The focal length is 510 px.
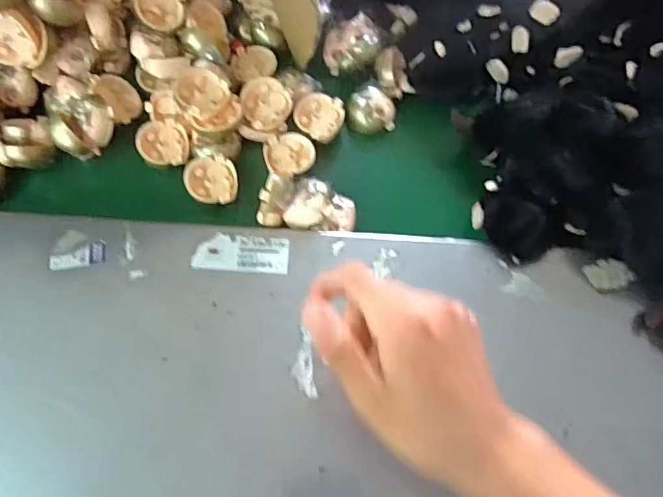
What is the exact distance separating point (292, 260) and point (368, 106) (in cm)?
18.8

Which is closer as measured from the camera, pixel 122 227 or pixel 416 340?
pixel 416 340

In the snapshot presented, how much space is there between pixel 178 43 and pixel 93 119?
0.115m

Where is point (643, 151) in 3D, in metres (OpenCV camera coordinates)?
(0.248, -0.078, 0.418)

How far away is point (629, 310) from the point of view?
0.430 meters

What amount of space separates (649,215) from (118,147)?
0.464 meters

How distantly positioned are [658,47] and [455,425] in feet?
1.273

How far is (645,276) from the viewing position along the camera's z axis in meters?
0.419

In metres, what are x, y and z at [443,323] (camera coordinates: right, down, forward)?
(0.059, 0.040, 0.278)

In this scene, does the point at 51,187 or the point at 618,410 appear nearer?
the point at 618,410

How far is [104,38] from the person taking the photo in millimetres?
467

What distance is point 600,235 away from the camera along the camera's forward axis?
43.2 centimetres

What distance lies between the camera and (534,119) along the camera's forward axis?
451 mm

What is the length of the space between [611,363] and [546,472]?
182mm

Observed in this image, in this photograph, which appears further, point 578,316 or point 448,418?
point 578,316

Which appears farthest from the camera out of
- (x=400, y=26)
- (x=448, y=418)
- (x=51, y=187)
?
(x=400, y=26)

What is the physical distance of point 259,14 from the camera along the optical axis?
537mm

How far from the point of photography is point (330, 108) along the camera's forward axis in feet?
1.677

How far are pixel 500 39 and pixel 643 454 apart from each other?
0.407 metres

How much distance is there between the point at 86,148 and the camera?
463mm

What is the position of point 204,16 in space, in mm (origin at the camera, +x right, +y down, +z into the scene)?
(-134, -243, 519)

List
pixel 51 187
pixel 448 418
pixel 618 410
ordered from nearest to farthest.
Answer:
pixel 448 418 < pixel 618 410 < pixel 51 187

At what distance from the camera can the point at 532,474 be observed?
274 millimetres
